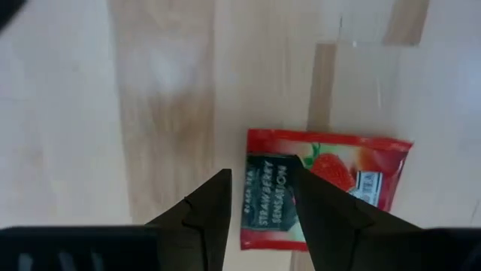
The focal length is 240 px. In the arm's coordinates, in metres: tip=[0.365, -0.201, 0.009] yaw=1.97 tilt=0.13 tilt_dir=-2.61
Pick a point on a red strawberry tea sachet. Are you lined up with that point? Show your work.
Red strawberry tea sachet: pixel (331, 170)
Spot straight below the gripper: (262, 172)
Error right in the picture ~ 0.032 m
Error up in the picture ~ 0.002 m
Picture right, in the arm's axes = (cos(yaw), sin(yaw)) = (cos(1.97), sin(1.97)) = (-0.389, 0.921)
Picture up, in the arm's axes = (-sin(yaw), cos(yaw)) = (-0.921, -0.389)
Move = error right * picture right + error up * picture up = 0.032 * (-0.389, 0.921) + 0.002 * (-0.921, -0.389) = (-0.014, 0.029) m
Goal = tip + move = (0.365, -0.201) + (-0.014, 0.029) = (0.351, -0.172) m
Length of the move = sqrt((-0.014)**2 + 0.029**2) = 0.032 m
Lined up (within 0.02 m)? 0.032 >= 0.02, so no
